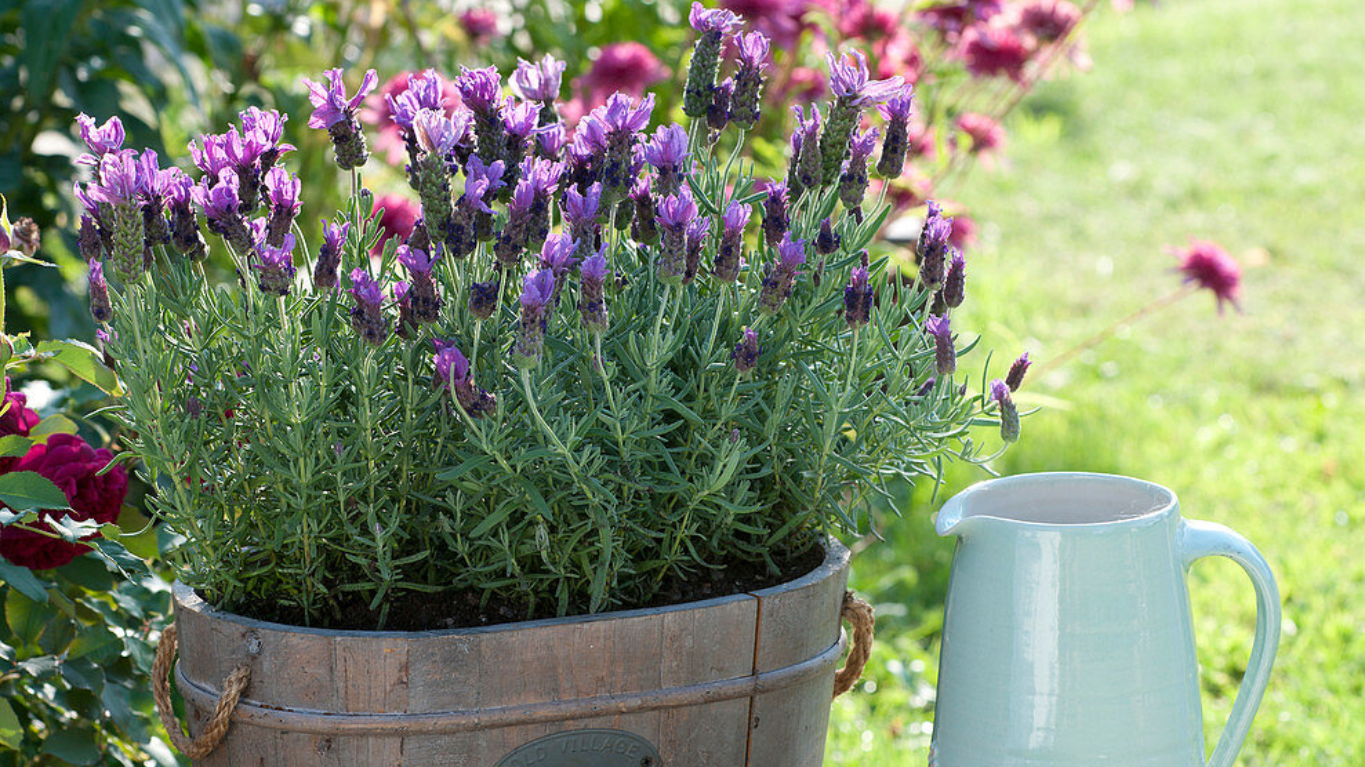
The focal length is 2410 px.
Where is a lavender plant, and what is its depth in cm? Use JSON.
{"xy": [523, 351], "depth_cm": 119.3}
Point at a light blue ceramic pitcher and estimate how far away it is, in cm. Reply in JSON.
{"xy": [1077, 689], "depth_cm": 126.1}
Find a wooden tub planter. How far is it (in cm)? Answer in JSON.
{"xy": [512, 766], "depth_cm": 128.0}
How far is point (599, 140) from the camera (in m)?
1.27
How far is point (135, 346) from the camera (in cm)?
125.9
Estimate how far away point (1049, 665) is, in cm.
126.4
